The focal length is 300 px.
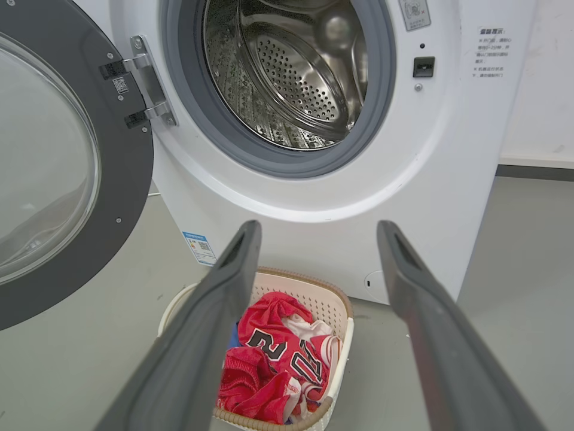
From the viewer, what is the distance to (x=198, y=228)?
0.678m

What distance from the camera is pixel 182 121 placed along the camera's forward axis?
52.6 centimetres

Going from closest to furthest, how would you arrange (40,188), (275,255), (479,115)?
(479,115)
(40,188)
(275,255)

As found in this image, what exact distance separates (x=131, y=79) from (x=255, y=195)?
0.854 ft

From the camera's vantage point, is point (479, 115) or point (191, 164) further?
point (191, 164)

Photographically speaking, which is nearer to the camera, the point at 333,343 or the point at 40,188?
the point at 40,188

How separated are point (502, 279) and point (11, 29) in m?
0.915

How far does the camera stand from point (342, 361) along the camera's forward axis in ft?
1.287

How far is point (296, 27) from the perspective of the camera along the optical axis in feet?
2.271

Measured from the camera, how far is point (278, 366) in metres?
0.479

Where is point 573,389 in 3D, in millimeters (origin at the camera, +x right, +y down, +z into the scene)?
(471, 288, 436)

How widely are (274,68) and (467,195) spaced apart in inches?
23.77

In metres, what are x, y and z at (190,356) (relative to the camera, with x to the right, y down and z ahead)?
(-0.022, 0.031, 0.068)

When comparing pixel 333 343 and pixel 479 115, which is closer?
pixel 479 115

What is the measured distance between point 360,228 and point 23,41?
19.96 inches

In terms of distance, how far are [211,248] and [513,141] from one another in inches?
35.40

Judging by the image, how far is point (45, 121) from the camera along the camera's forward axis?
1.330 ft

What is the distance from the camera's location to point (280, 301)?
0.577 metres

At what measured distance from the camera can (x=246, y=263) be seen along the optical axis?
9.3cm

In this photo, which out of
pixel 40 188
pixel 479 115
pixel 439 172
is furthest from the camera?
pixel 40 188

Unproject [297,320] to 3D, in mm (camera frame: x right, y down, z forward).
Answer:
(19, 202, 574)

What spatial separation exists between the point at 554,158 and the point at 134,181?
1.081 meters

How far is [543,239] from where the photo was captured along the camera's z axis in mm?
677
